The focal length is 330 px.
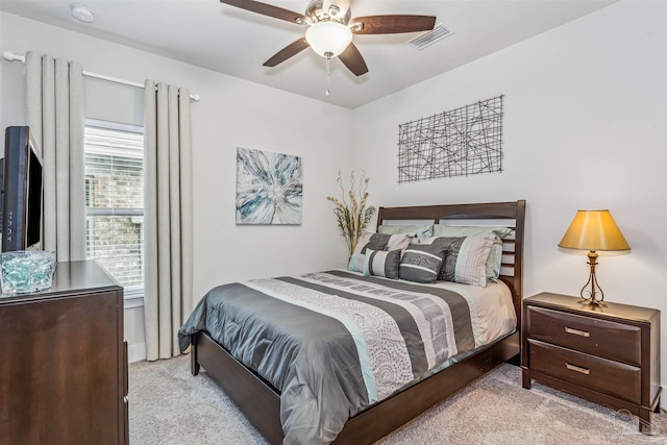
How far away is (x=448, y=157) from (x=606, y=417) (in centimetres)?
243

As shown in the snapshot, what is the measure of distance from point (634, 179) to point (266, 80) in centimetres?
343

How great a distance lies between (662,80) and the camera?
2215 millimetres

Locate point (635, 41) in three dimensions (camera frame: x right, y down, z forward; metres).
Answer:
(2.14, -1.29, 2.33)

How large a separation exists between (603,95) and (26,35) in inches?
175

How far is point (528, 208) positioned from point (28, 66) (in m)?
4.16

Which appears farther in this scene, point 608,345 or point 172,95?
point 172,95

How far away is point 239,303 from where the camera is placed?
7.25ft

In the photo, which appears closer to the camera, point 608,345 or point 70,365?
point 70,365

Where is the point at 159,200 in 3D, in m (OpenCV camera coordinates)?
(-1.57, -0.20, 2.96)

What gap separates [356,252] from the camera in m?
3.48

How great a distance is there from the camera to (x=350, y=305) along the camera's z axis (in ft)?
6.69

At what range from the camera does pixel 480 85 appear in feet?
10.5

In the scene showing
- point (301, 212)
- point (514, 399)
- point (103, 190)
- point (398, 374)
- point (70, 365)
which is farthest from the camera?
point (301, 212)

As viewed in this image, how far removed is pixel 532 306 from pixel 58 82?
13.1 feet

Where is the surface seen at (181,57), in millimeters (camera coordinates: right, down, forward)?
(-1462, -1587, 3160)

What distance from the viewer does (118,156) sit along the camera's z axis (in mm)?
3002

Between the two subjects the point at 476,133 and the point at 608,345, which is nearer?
the point at 608,345

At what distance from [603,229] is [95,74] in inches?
160

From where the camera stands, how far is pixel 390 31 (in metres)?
2.16

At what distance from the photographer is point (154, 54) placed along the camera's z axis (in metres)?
3.09

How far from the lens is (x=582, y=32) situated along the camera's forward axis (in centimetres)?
257

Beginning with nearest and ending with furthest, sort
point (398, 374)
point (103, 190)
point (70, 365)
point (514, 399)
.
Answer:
point (70, 365) < point (398, 374) < point (514, 399) < point (103, 190)
